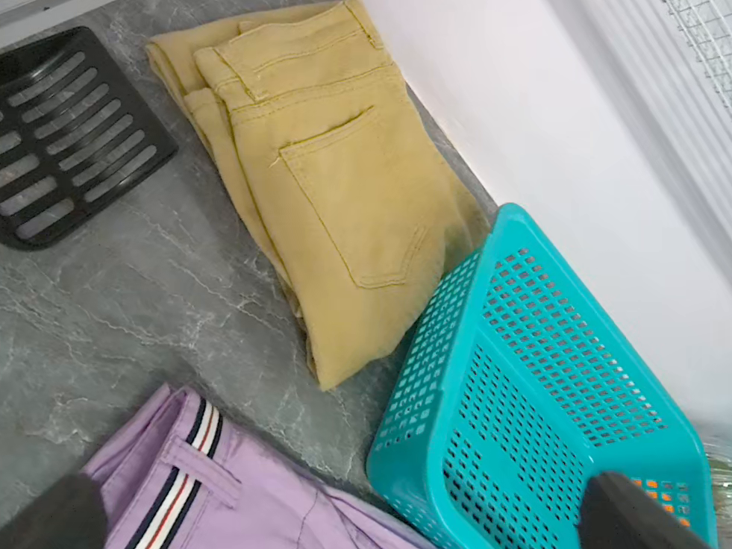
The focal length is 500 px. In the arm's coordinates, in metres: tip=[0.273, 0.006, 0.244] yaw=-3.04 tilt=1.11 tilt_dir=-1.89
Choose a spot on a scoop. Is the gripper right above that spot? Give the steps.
Scoop: at (30, 138)
Going straight down, the gripper lands at: (41, 498)
Gap right in the picture ≈ -0.051 m
Gap up in the picture ≈ 0.182 m
Picture right, in the arm's axes = (cos(yaw), sin(yaw)) = (cos(-3.04), sin(-3.04)) = (-0.995, -0.101)
Picture up, in the arm's axes = (-sin(yaw), cos(yaw)) = (0.101, -0.995)
Move = gap right * picture right + gap up * picture up = -0.051 * (-0.995, -0.101) + 0.182 * (0.101, -0.995) = (0.069, -0.176) m
New position = tip + move = (0.273, 0.006) + (0.069, -0.176) = (0.342, -0.170) m
Length of the move = sqrt(0.069^2 + (-0.176)^2) = 0.189 m
Lined up (within 0.02 m)? 0.189 >= 0.02, so no
